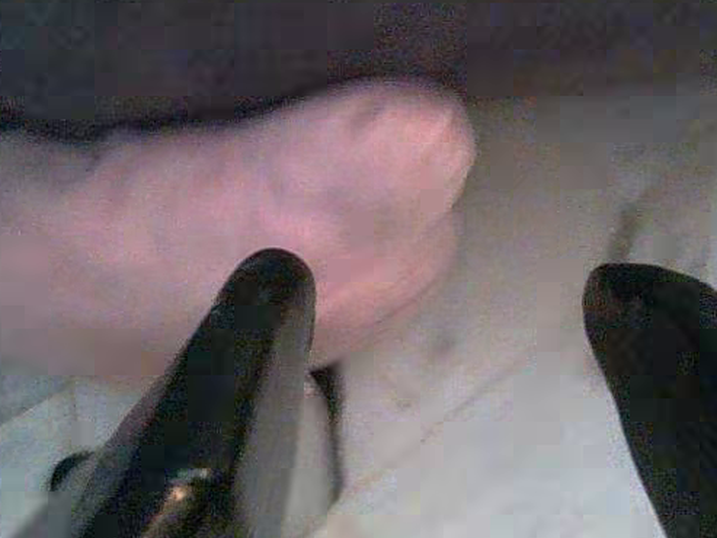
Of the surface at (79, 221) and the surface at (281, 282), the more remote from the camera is the surface at (79, 221).
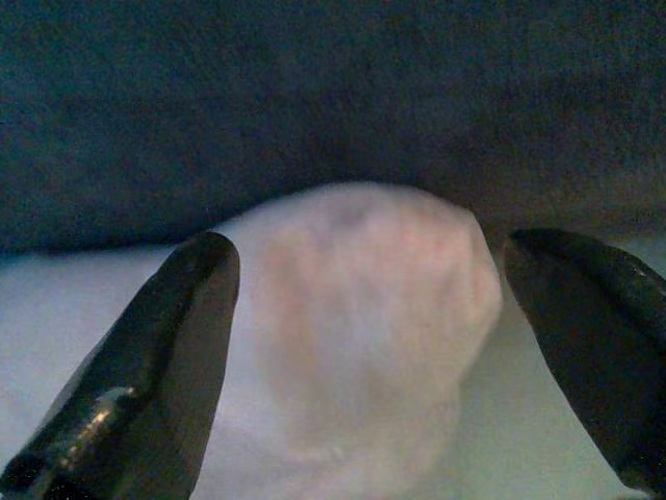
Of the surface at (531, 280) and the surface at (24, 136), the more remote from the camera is the surface at (24, 136).
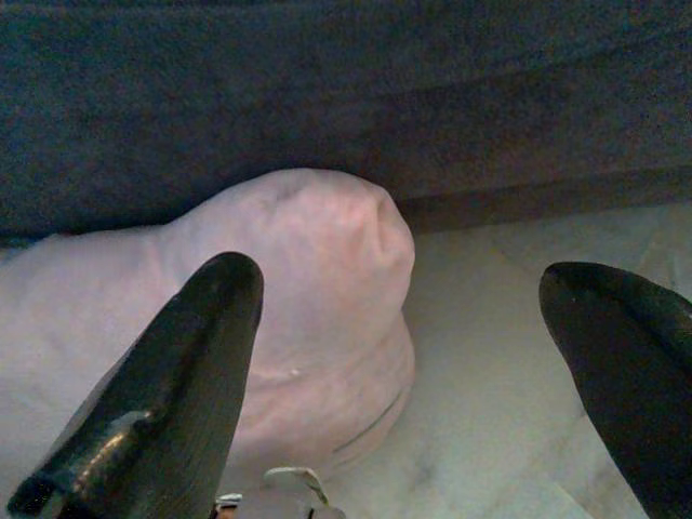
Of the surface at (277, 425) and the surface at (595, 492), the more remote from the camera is the surface at (595, 492).
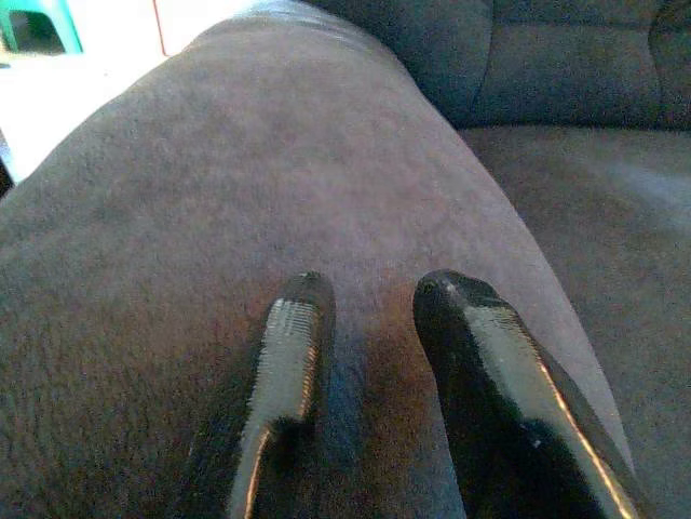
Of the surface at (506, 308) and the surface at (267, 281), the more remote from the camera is the surface at (267, 281).
